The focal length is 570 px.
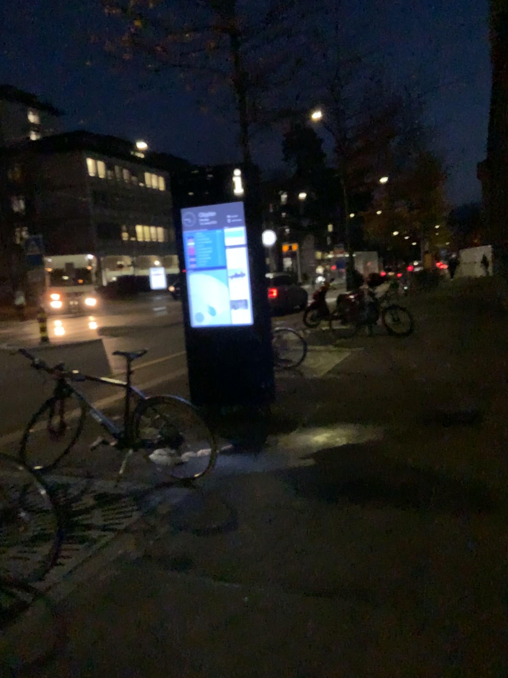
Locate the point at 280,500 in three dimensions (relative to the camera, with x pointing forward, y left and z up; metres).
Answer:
(3.66, -0.18, -1.09)

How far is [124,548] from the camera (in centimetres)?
312

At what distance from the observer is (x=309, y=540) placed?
311 cm

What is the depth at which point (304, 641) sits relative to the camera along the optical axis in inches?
89.4

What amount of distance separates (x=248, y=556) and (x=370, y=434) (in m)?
2.26

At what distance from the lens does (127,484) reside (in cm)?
403

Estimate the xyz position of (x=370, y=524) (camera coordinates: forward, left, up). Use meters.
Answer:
(3.26, -0.68, -1.11)

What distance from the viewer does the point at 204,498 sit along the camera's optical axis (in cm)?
376

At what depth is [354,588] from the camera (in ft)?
8.61

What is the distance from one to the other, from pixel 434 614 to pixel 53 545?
2038mm

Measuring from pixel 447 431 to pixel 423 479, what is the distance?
1.11 meters

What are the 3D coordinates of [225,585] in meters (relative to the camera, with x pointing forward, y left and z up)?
(2.69, 0.13, -1.20)

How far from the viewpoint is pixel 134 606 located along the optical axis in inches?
101

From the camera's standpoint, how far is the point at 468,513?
334 cm

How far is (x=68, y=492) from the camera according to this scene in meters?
3.91
